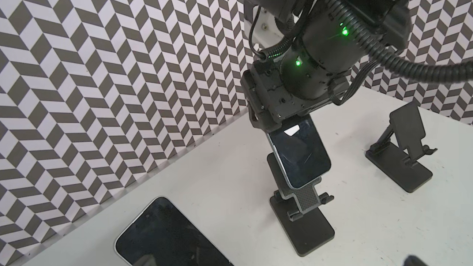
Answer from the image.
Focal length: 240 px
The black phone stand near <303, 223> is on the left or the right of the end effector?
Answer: right
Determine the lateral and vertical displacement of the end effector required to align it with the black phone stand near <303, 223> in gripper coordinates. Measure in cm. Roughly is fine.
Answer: 6 centimeters right, then 24 centimeters down
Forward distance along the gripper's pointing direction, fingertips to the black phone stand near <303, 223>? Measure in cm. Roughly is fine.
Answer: 23 centimeters
